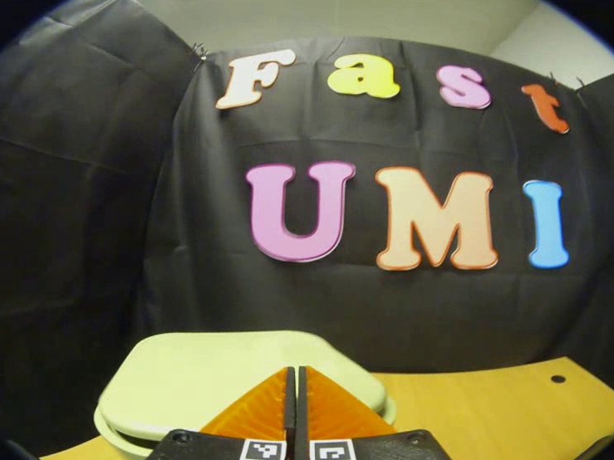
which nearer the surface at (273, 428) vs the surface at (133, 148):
the surface at (273, 428)
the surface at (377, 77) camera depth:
71.9 cm
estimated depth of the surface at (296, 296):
68.2 cm
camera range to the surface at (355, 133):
70.2 cm
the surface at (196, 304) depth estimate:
74.5 cm
